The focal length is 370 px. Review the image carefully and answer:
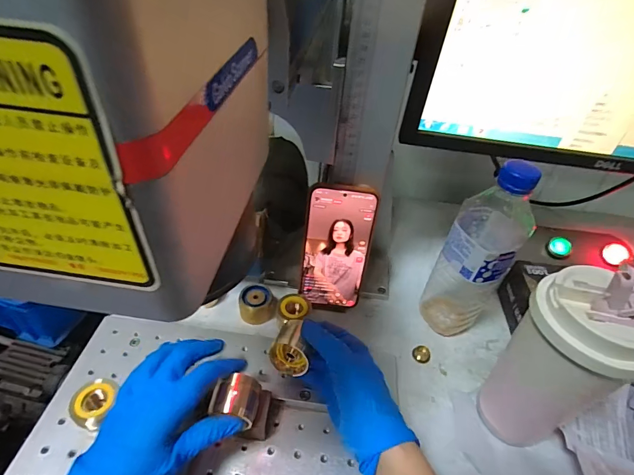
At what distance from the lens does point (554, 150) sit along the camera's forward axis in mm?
395

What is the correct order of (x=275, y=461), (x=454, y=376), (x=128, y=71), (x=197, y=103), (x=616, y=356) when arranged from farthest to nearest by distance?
(x=454, y=376) → (x=275, y=461) → (x=616, y=356) → (x=197, y=103) → (x=128, y=71)

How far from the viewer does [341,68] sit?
12.74 inches

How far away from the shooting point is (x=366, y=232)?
1.370 ft

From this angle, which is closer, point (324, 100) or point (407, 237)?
point (324, 100)

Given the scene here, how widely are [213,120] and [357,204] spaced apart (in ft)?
0.982

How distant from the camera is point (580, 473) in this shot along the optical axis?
32.4 centimetres

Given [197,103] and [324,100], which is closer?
[197,103]

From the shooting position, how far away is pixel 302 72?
32.0 cm

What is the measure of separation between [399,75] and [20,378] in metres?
0.768

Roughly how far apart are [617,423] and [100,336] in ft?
1.798

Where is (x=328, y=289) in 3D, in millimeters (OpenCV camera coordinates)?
(14, 64, 462)

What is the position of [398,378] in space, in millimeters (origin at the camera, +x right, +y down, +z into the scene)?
(91, 157, 415)

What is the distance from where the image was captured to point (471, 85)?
0.400m

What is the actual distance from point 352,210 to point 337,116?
0.337ft

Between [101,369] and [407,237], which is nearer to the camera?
[101,369]

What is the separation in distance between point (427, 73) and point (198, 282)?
32.5cm

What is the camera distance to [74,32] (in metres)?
0.063

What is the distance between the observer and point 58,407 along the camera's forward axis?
0.362 meters

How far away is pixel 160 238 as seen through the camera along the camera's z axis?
97 mm

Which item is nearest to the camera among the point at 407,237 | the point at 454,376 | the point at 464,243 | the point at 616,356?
the point at 616,356

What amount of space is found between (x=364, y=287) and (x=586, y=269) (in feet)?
0.847

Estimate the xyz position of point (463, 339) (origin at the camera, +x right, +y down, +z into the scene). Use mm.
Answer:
(183, 127, 463)
